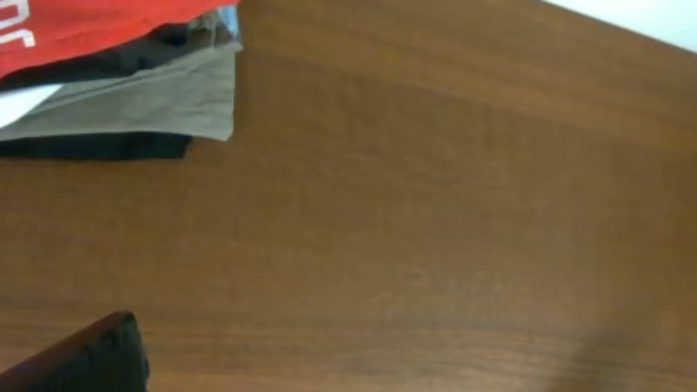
Question: How much approach distance remains between the fingertips and the fabric at (113, 147)?
a: 6 inches
b: 13 inches
Answer: b

Question: left/right distance from the fingertips to the fabric at (113, 147)
a: right 10 inches
b: left 10 inches
Answer: b

